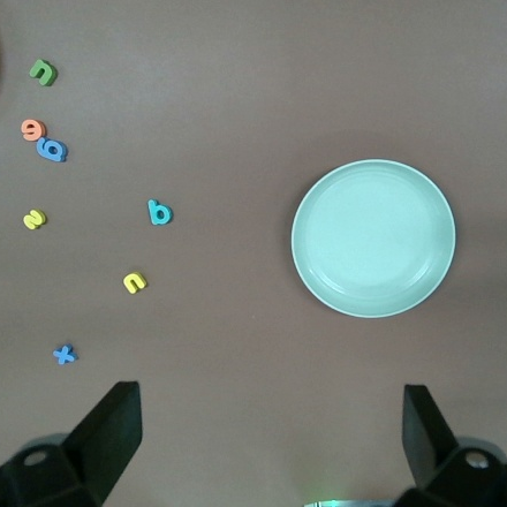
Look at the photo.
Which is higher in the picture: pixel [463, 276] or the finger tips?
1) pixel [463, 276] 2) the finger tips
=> 1
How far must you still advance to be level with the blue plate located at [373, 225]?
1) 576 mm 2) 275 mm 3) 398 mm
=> 3
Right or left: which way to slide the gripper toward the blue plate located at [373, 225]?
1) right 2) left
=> 1
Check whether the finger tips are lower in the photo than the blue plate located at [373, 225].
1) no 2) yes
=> 2
